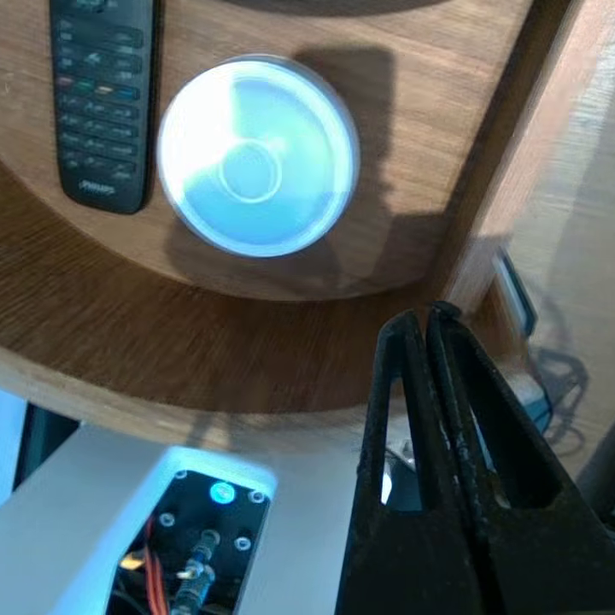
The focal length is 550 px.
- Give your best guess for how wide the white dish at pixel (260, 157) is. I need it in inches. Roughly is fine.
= 3
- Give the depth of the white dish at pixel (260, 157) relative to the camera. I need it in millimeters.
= 222
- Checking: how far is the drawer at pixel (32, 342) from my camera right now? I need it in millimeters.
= 234
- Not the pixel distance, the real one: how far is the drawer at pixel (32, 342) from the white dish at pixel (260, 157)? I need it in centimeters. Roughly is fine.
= 13
